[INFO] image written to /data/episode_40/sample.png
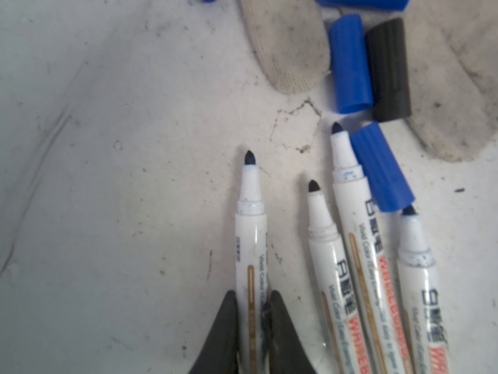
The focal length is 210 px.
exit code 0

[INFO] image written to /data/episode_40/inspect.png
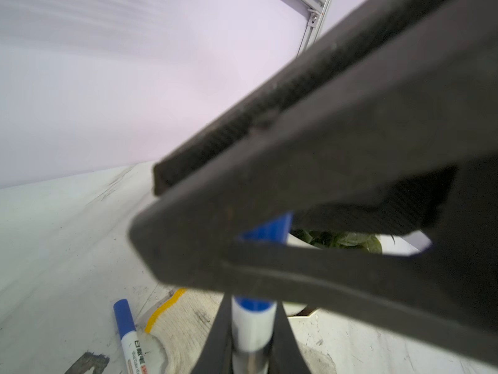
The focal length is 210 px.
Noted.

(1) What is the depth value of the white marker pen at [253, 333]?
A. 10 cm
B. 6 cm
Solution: B.
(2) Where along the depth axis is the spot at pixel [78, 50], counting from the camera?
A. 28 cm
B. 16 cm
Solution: A.
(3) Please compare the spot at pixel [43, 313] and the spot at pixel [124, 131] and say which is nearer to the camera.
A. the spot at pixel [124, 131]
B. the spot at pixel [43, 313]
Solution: B.
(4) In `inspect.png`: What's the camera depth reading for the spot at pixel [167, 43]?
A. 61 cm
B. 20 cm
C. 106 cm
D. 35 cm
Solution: D.
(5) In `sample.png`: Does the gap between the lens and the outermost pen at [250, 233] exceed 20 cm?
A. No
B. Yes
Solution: A.
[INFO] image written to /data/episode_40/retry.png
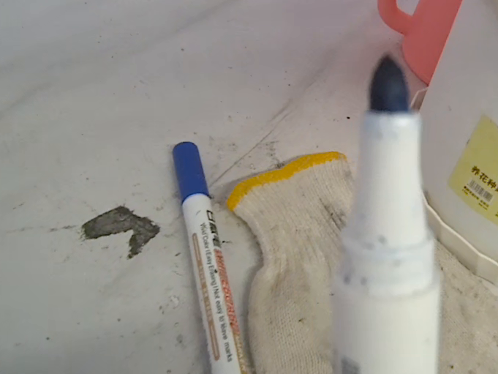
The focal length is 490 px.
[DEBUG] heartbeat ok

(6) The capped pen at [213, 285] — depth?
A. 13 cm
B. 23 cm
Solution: B.
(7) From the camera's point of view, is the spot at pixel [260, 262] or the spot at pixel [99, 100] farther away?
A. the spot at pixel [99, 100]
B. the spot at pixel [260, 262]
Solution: A.
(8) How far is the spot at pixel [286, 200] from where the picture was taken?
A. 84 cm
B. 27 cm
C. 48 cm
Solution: B.
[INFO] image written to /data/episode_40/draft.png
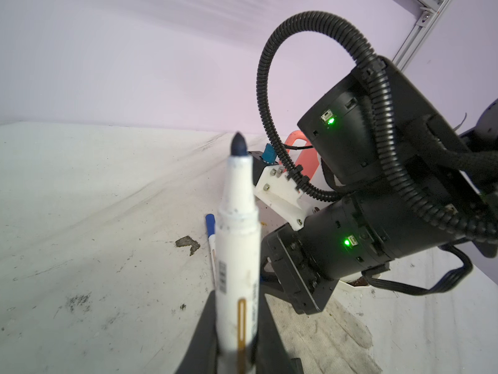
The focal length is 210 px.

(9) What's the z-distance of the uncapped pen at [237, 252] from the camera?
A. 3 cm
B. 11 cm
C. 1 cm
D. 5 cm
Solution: D.
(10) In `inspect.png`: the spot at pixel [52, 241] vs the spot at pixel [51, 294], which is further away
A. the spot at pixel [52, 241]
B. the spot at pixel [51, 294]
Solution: A.
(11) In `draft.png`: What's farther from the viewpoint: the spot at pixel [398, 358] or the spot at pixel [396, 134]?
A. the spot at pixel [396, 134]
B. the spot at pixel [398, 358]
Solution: B.
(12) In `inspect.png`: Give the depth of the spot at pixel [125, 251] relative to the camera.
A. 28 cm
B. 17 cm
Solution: A.
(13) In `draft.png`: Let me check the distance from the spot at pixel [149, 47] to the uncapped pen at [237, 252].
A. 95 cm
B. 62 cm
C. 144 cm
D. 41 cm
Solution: D.
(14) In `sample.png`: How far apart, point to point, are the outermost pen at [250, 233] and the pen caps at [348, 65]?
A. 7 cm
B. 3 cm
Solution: A.
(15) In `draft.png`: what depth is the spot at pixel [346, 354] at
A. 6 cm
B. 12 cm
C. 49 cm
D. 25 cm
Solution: D.
